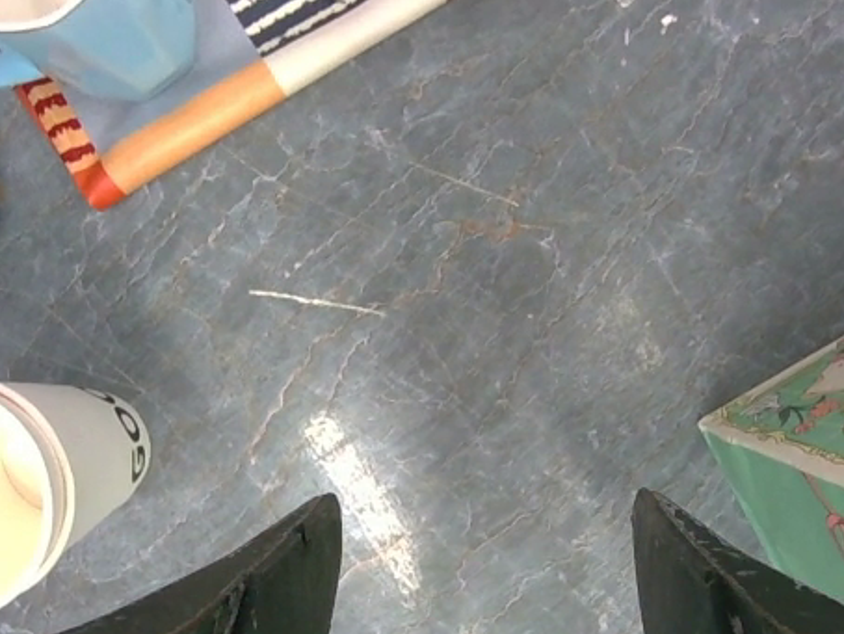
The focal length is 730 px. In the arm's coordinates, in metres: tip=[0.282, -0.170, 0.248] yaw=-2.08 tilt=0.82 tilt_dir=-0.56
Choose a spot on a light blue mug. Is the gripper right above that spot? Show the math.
Light blue mug: pixel (105, 30)
Where the gripper would land: (464, 421)
Error right in the picture ≈ -0.134 m
Error up in the picture ≈ 0.154 m
Picture right, in the arm's axes = (cos(yaw), sin(yaw)) = (cos(-2.08), sin(-2.08)) = (-0.487, -0.873)
Picture up, in the arm's axes = (-sin(yaw), cos(yaw)) = (0.873, -0.487)
Move = error right × picture right + error up × picture up = -0.134 × (-0.487, -0.873) + 0.154 × (0.873, -0.487) = (0.200, 0.042) m
Goal = tip + move = (0.282, -0.170) + (0.200, 0.042) = (0.482, -0.128) m
Length of the move = √(0.200² + 0.042²) = 0.204 m
Lined up (within 0.02 m)? 0.204 ≥ 0.02, so no
